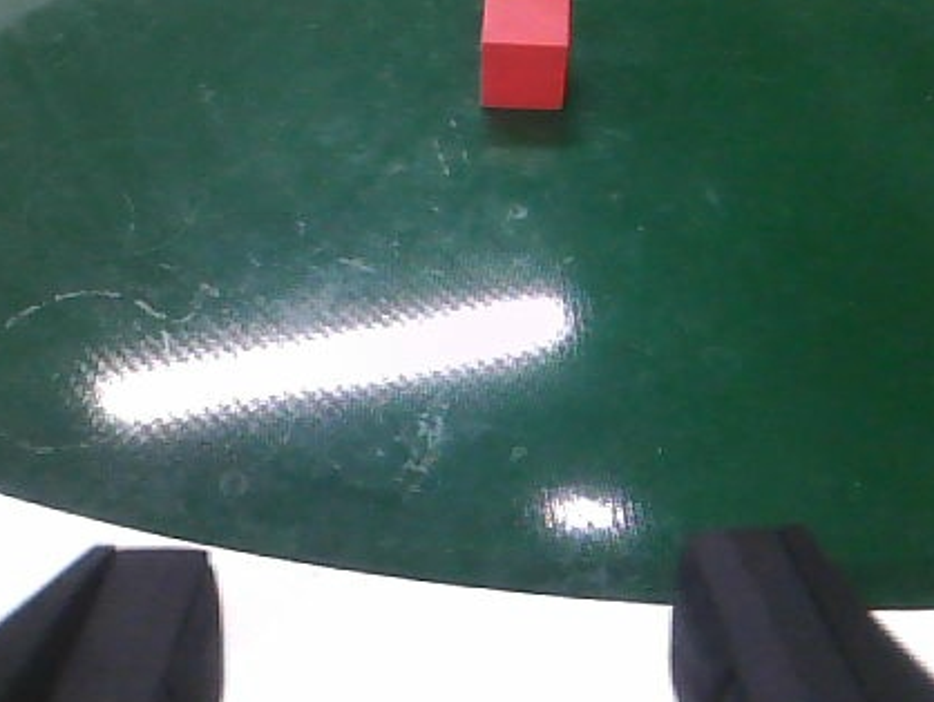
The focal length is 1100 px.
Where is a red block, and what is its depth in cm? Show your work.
Location: (526, 43)
Edge pixels: (481, 49), (568, 49)
Apparent span = 568 - 481 = 87 px
Real span ~ 3.6 cm
Depth = focal length * real span / apparent span = 1100 * 3.6 / 87 = 45.5 cm
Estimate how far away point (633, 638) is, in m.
0.288
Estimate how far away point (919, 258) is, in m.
0.414
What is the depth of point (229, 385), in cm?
39.1
